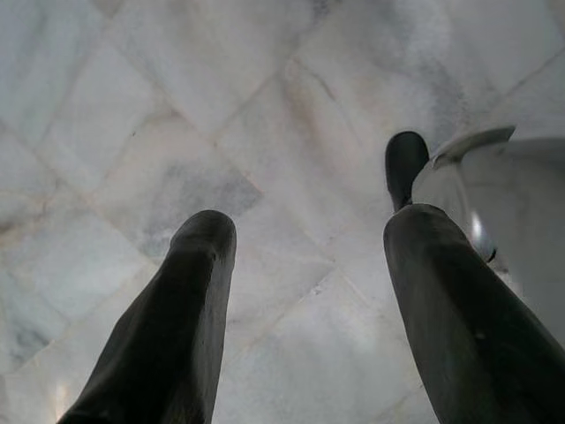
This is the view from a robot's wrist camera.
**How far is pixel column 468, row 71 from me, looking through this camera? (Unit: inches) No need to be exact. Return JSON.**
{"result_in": 21}

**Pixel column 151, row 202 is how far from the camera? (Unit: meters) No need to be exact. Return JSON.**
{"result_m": 0.64}

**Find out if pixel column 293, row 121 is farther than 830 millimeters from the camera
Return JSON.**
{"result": false}

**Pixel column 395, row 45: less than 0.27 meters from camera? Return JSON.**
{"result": false}

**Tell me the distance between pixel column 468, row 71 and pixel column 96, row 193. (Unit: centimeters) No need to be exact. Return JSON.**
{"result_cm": 66}

